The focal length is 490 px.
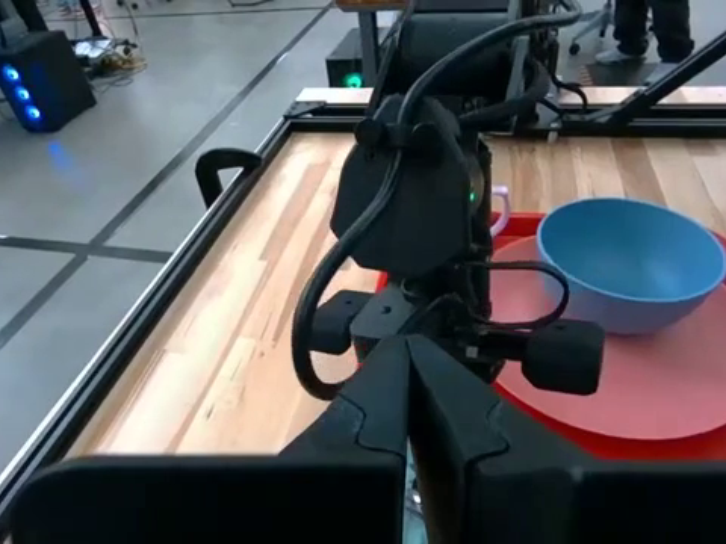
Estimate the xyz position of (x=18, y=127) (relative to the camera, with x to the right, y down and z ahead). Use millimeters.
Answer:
(-2338, -981, 3322)

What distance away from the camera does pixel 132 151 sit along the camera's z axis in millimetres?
2876

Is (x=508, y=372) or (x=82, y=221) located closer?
(x=508, y=372)

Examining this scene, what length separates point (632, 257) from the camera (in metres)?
0.485

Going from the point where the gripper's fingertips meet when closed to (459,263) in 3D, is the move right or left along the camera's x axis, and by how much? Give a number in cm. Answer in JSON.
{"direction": "right", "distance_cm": 3.9}

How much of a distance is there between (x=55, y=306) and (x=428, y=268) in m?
2.083

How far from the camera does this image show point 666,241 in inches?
18.14

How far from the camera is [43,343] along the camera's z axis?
174.3cm

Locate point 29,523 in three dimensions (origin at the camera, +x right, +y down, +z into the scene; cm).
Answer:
(-2.4, 1.8, 3.4)

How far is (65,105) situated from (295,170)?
3308 mm

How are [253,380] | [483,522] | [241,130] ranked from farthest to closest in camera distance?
[241,130], [253,380], [483,522]

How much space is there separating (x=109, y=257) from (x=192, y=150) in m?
0.963

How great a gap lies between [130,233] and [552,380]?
2.281 m

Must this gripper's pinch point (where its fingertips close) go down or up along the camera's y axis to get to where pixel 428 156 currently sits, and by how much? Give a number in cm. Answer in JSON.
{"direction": "up", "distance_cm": 6.9}

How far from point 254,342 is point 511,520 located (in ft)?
1.510

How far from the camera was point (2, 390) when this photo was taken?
5.241ft

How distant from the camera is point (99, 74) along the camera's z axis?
390.8cm

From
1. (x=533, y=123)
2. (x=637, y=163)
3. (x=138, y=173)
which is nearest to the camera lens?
(x=637, y=163)

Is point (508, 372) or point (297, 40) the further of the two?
point (297, 40)

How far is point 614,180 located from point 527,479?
683mm

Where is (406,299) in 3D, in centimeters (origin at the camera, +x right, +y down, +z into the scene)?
(2.3, 1.5, 26.4)

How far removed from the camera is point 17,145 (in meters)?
3.111

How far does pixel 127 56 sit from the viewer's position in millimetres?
3927

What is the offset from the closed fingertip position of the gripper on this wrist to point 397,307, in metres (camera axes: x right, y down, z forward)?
(0.007, -0.001, 0.153)

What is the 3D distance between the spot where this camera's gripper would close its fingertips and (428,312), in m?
0.141

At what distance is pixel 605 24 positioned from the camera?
339.2 centimetres

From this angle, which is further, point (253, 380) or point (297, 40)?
point (297, 40)
